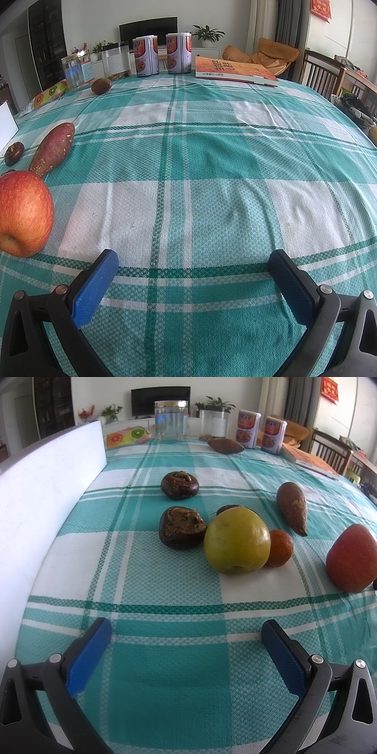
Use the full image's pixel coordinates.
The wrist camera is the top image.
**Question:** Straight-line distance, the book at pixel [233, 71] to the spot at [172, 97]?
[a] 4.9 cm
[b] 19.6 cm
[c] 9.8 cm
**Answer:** b

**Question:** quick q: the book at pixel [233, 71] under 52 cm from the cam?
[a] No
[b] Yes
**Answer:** b

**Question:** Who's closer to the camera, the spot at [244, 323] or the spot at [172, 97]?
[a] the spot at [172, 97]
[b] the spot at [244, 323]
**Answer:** b

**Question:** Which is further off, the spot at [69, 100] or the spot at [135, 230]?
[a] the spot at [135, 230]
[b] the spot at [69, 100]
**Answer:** b

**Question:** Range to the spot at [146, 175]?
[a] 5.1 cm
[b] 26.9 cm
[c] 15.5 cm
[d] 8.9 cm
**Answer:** c

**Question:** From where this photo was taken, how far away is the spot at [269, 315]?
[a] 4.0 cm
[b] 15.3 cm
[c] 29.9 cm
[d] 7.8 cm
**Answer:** d

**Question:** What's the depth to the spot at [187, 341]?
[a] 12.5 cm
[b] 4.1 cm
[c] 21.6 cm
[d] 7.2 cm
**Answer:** d

